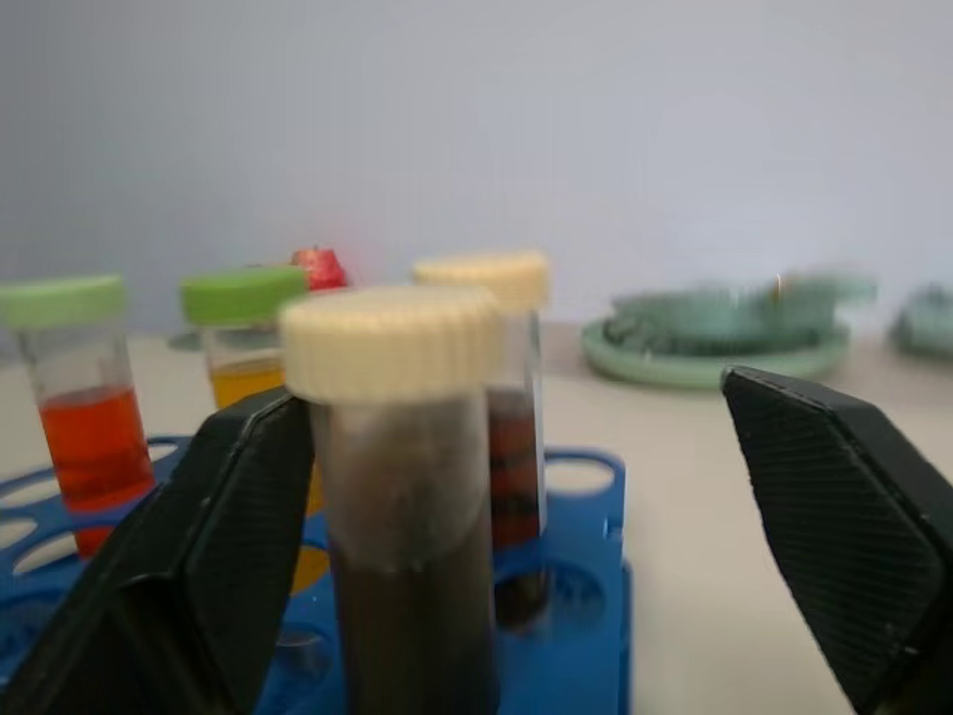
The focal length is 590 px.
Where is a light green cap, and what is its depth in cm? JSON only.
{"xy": [240, 297], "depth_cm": 16.3}
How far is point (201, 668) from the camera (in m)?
0.06
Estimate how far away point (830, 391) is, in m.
0.08
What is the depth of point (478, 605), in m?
0.10
